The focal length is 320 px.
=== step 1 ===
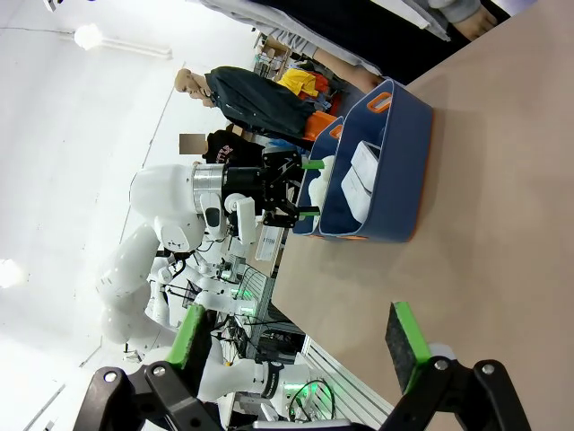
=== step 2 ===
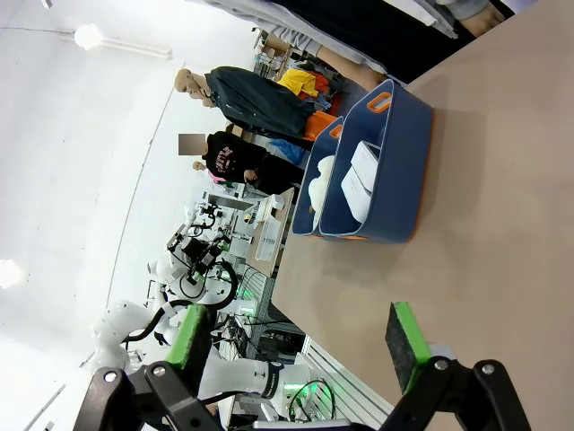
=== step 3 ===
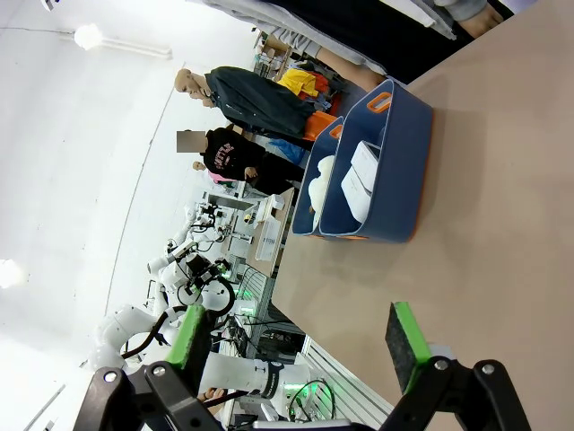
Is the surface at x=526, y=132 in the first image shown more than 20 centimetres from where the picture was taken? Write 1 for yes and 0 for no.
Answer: 1
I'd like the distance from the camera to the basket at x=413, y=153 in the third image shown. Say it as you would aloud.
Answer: Forty-nine centimetres
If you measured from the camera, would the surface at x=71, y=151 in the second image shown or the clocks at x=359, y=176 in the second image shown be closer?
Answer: The clocks at x=359, y=176 in the second image shown
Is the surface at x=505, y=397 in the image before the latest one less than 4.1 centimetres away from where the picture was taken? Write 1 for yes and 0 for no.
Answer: 0
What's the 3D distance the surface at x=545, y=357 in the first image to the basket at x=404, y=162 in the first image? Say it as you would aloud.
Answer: Thirty-five centimetres
